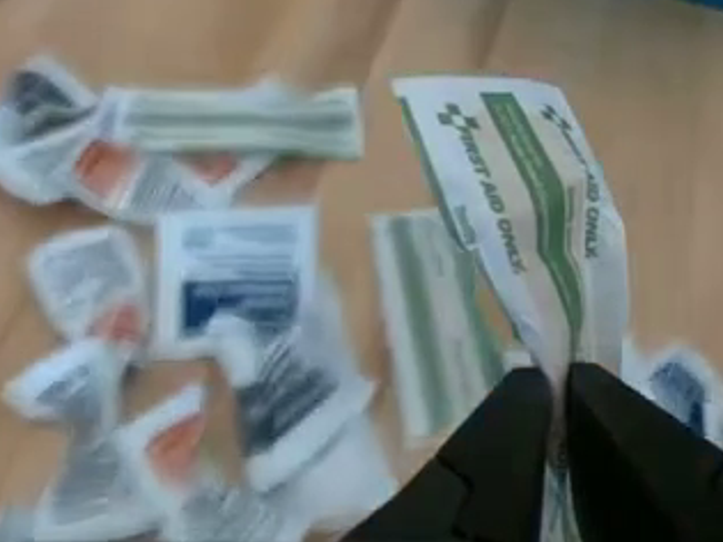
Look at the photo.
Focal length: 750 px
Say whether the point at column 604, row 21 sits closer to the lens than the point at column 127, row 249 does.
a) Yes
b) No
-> b)
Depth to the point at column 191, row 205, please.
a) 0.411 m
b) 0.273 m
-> b)
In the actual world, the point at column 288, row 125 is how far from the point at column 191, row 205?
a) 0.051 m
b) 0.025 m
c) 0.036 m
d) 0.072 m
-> a)
